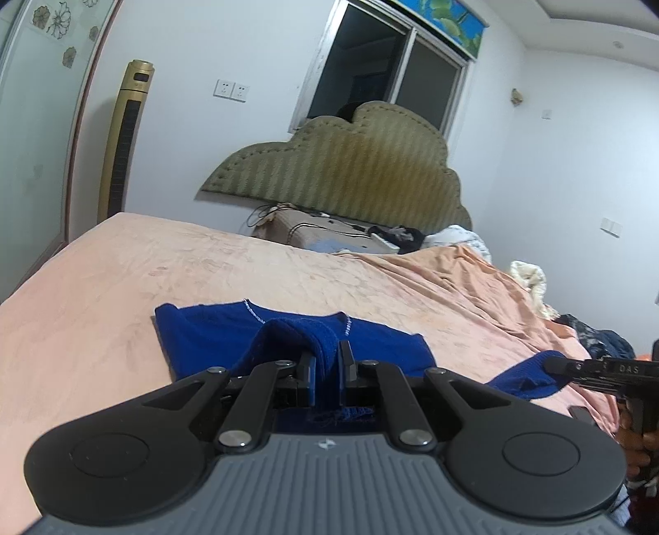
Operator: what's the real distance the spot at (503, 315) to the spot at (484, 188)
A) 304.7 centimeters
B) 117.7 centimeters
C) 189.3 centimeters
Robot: C
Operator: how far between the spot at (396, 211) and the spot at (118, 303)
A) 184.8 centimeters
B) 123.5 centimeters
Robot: A
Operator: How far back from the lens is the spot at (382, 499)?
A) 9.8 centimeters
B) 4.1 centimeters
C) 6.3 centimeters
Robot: B
